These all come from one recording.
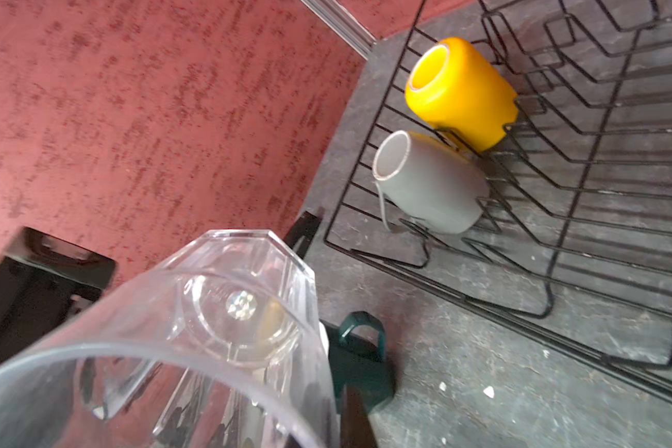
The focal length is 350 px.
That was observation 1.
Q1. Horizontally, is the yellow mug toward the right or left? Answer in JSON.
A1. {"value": "right"}

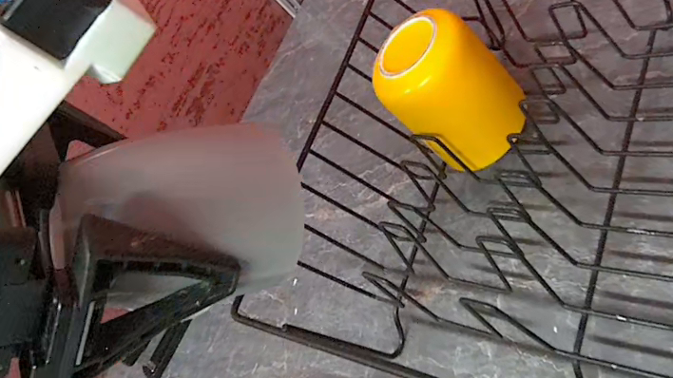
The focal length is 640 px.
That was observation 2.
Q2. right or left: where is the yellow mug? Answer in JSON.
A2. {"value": "right"}

